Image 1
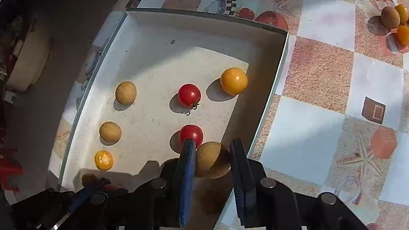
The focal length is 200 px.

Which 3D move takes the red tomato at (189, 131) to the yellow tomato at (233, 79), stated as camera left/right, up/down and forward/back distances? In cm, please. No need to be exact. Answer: Right by 4 cm, up by 5 cm and back by 0 cm.
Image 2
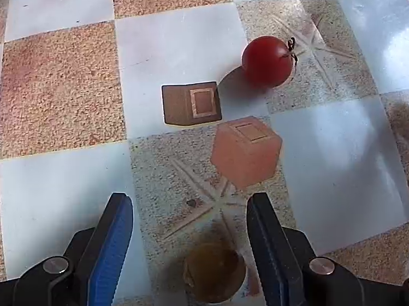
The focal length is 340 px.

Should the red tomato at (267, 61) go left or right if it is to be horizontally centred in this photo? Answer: Left.
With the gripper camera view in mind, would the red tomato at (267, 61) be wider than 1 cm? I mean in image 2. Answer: Yep.
